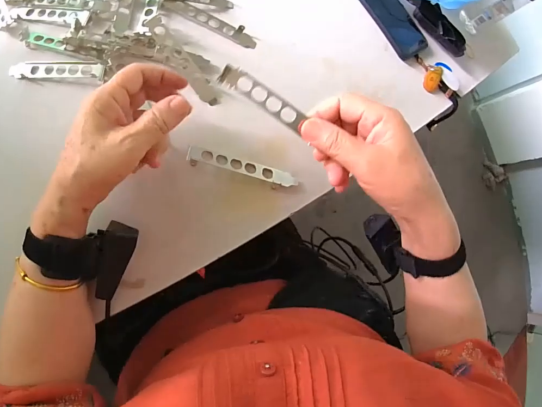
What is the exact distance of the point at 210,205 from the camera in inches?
12.99

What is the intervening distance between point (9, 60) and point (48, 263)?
0.816 feet

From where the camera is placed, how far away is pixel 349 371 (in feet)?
0.73

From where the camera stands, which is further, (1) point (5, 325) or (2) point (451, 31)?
(2) point (451, 31)

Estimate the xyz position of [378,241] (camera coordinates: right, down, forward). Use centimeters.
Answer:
(11.5, 3.9, 33.8)

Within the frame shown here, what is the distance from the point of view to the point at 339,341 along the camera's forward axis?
26.0 cm

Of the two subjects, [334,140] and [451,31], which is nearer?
[334,140]

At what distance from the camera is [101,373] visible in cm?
43.1

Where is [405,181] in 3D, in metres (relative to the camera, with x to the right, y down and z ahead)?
(0.106, -0.016, 0.247)

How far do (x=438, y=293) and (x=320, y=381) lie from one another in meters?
0.15

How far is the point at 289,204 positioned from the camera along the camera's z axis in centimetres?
36.0

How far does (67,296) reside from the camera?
0.23 meters

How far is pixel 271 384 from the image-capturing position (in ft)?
0.71

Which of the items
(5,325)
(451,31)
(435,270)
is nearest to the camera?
(5,325)

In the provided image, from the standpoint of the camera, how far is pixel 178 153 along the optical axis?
12.61 inches

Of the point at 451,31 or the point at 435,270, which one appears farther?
the point at 451,31

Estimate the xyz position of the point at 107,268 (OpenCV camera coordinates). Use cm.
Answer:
(-14.3, 6.0, 26.8)

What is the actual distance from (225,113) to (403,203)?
202 millimetres

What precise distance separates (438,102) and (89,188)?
46.8 cm

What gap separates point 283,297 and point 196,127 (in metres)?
0.24

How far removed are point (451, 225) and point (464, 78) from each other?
1.137 ft

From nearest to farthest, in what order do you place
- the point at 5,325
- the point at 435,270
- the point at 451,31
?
1. the point at 5,325
2. the point at 435,270
3. the point at 451,31

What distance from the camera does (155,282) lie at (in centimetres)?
31.3
